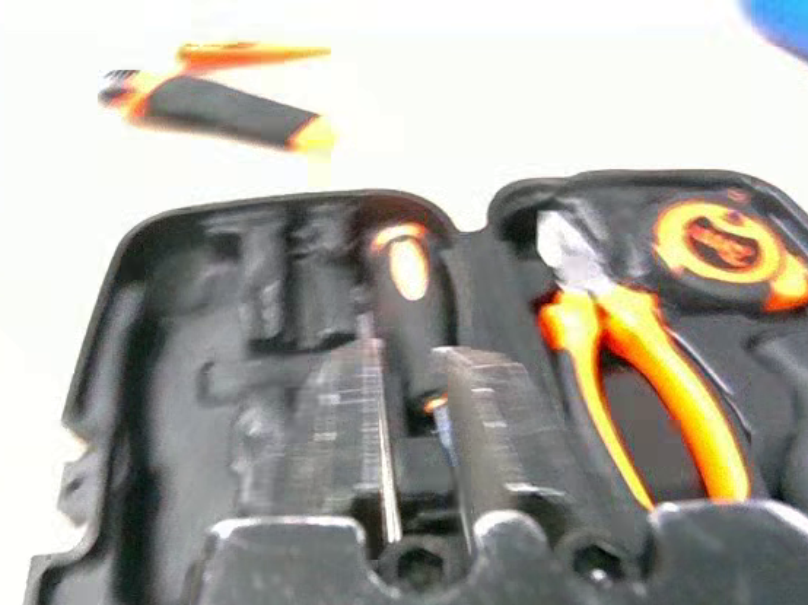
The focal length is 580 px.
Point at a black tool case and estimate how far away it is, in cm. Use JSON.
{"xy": [234, 572], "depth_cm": 5.3}
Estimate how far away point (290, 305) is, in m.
0.214
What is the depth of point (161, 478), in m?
0.185
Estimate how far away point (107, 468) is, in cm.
17.2
